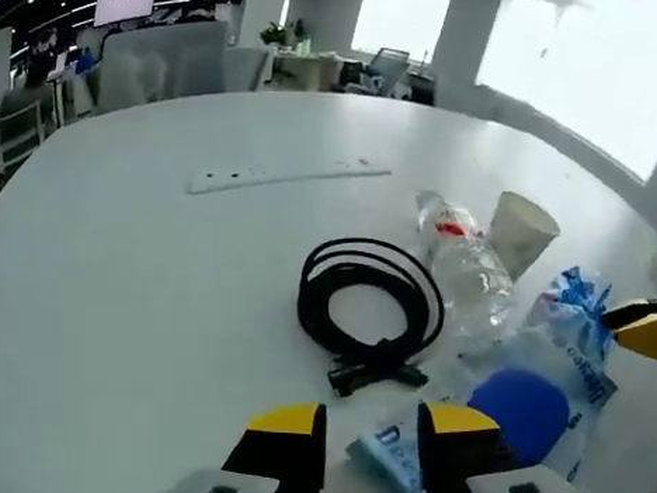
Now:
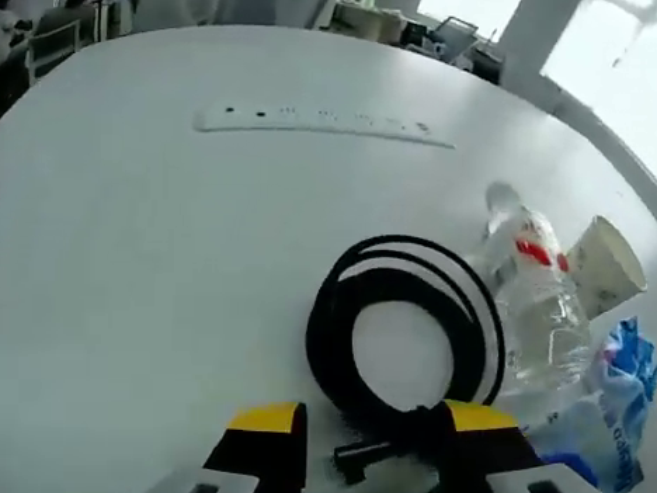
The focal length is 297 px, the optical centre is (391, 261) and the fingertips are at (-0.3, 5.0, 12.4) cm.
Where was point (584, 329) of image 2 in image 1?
[505, 272]
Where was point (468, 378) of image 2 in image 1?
[420, 322]
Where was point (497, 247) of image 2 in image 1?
[427, 235]
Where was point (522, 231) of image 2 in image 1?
[441, 217]
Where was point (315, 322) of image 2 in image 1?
[302, 302]
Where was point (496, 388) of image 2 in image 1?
[439, 326]
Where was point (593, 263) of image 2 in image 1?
[501, 225]
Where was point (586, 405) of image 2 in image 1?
[530, 333]
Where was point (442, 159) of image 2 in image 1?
[387, 185]
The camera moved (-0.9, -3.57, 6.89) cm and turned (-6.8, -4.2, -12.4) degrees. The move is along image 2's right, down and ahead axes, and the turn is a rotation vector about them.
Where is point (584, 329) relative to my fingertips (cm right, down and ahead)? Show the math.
Match in image 1: (505, 272)
Lens distortion: too large to triangulate
Depth ≈ 15.7 cm
Right of the camera ≈ 12.4 cm
Down from the camera ≈ 4.3 cm
Offset = (right, down, depth) − fingertips = (12.4, 4.3, 15.7) − (-0.3, 5.0, 12.4) = (12.7, -0.7, 3.3) cm
Would closing now pinch that exact spot? no
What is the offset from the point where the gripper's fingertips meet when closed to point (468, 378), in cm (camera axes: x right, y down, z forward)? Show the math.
Match in image 1: (420, 322)
Lens distortion: too large to triangulate
Depth ≈ 15.6 cm
Right of the camera ≈ 4.4 cm
Down from the camera ≈ 6.6 cm
Offset = (right, down, depth) − fingertips = (4.4, 6.6, 15.6) − (-0.3, 5.0, 12.4) = (4.7, 1.6, 3.2) cm
Would closing now pinch that exact spot? no
